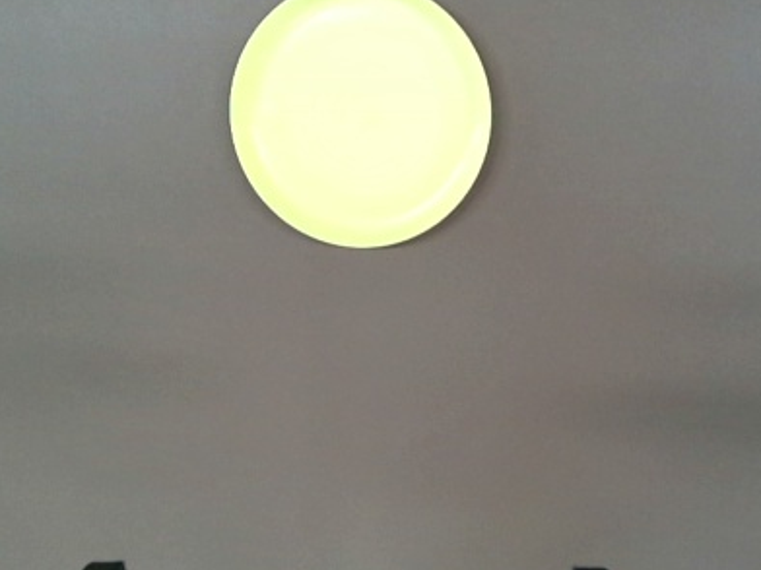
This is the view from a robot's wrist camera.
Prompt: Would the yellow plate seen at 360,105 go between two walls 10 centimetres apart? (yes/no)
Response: no

